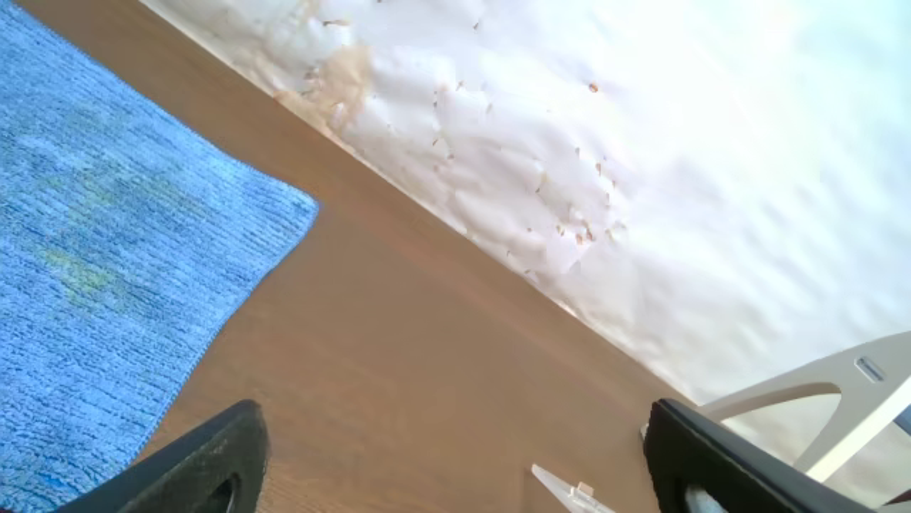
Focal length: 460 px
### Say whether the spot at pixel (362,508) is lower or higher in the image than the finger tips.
Lower

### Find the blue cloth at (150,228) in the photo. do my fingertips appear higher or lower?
Lower

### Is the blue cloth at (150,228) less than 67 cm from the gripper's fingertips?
Yep

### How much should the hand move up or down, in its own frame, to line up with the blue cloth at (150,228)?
Down: 4.2 cm

